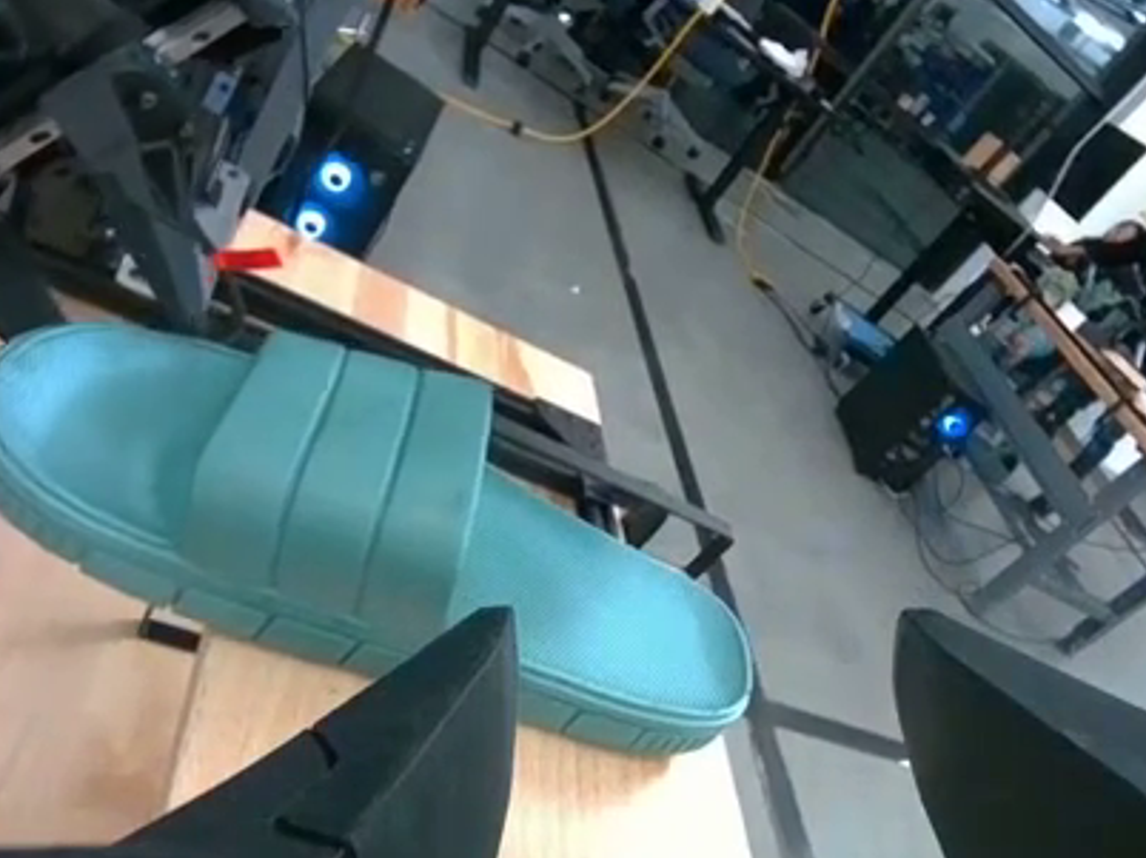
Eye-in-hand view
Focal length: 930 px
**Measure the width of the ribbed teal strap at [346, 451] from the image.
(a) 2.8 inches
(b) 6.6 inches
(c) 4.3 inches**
a

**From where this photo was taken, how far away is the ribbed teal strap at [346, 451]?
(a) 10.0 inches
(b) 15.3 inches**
a

